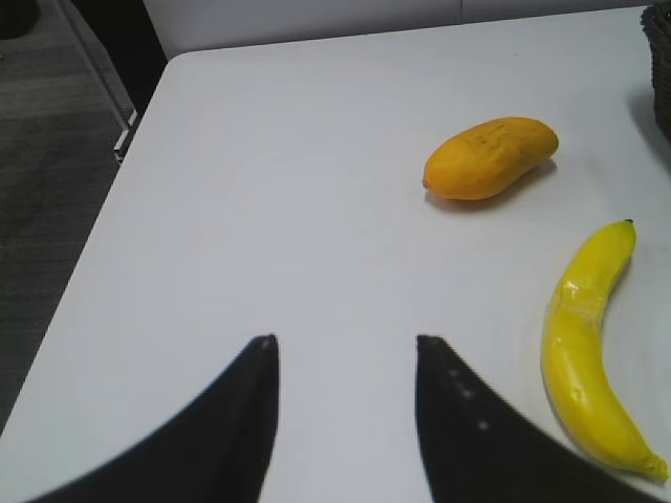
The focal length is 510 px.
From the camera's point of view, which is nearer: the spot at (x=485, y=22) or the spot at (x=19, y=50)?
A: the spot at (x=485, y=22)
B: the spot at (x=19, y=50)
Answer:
A: the spot at (x=485, y=22)
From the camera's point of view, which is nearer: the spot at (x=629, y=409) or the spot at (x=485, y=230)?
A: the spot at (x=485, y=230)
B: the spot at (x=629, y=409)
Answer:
B: the spot at (x=629, y=409)
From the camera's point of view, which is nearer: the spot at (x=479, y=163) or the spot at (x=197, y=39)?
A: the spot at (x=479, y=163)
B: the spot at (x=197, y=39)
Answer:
A: the spot at (x=479, y=163)
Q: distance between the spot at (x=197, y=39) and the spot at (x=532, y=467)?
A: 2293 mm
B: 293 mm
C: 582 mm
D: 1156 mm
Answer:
C: 582 mm
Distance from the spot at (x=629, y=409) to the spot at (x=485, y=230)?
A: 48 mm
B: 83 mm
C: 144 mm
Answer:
C: 144 mm
